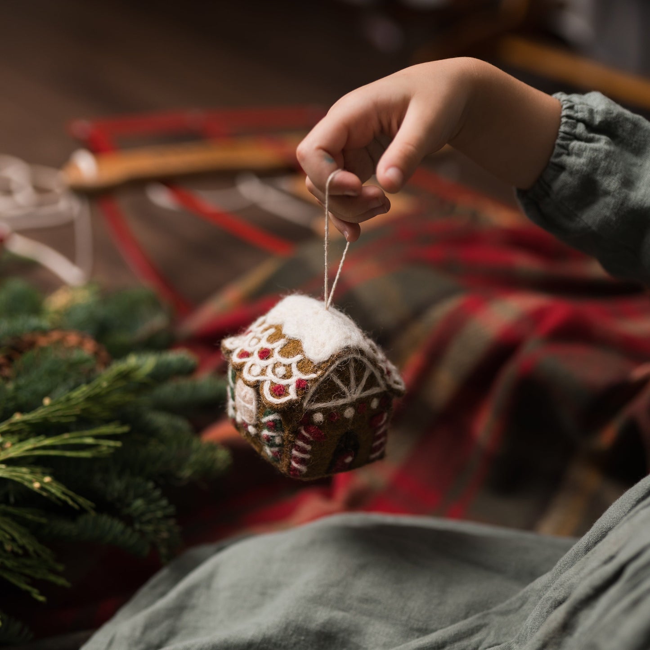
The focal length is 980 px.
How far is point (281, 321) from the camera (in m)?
0.450
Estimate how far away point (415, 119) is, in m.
0.435
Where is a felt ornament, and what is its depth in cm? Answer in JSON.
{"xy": [310, 385], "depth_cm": 42.9}
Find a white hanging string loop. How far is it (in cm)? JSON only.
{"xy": [327, 247], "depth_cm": 46.6}
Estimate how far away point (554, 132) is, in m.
0.488
